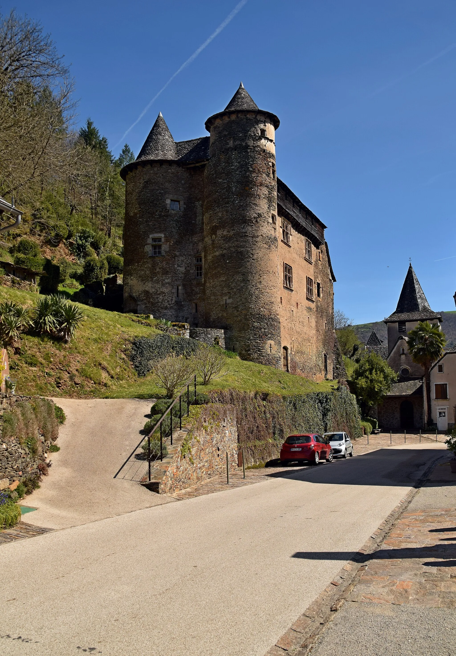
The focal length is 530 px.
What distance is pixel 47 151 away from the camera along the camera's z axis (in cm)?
2562

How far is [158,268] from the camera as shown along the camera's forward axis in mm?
36031

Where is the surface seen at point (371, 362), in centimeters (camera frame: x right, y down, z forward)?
(1257, 303, 4669)

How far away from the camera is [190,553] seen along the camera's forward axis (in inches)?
296

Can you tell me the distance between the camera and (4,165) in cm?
2242

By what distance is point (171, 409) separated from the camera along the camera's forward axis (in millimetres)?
15766

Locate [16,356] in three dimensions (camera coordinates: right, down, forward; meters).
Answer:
(-7.35, 0.98, 18.52)

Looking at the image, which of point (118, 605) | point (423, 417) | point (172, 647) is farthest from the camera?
point (423, 417)

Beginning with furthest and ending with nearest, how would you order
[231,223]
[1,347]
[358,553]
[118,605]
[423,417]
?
[423,417]
[231,223]
[1,347]
[358,553]
[118,605]

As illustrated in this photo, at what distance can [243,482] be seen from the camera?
15.6 metres

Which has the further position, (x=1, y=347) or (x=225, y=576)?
(x=1, y=347)

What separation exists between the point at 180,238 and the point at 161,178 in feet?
14.3

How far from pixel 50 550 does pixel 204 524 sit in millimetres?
2784

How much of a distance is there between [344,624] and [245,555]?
8.28 ft

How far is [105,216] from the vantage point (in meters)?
58.0

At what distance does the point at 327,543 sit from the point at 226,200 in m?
28.8

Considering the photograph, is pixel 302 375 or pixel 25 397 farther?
pixel 302 375

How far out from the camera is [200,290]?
3591cm

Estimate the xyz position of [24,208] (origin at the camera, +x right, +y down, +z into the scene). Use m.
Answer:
(-10.37, -6.08, 27.17)

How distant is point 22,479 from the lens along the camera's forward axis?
37.4 ft

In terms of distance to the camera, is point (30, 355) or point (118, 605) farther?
point (30, 355)

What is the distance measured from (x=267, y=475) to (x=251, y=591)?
12.0m

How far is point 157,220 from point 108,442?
24178mm
